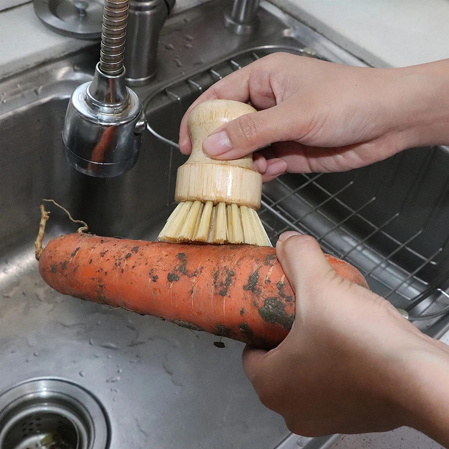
What's the range from the camera to the dirty carrot near (183, 282) (cm)? No need to be exact. Leave out the unit.
50
As seen in the photo, which lies farther from the camera: the spot at (183, 93) or the brush bristle?
spot at (183, 93)
How far away does the wooden brush handle sit from the point where this was shot (cm)? No need to be exact. Leave out the unit.
49
Which sits further from the lens, the bamboo dish brush or the spot at (20, 31)?
spot at (20, 31)
How far apart are the dirty carrot near (183, 282) and the spot at (20, 31) in real space, point to point (cm)? No need to be exact. Leave out the unit.
26
